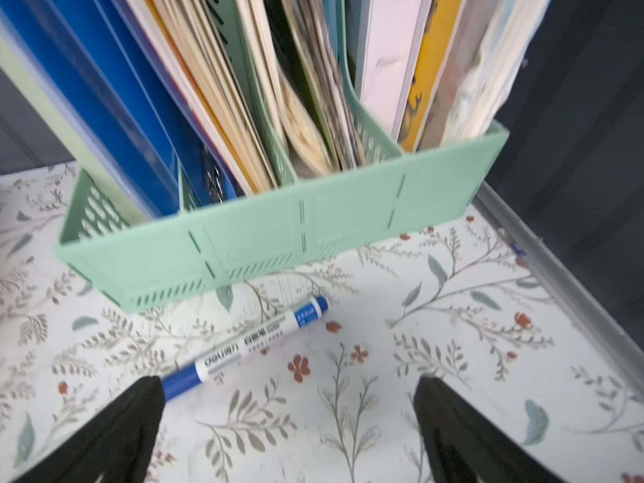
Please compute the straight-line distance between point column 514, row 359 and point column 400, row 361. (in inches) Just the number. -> 3
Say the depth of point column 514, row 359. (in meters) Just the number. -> 0.22
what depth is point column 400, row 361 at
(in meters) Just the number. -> 0.22
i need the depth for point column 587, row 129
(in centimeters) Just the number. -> 26
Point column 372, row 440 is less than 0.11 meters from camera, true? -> No.
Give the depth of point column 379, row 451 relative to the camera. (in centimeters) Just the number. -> 18
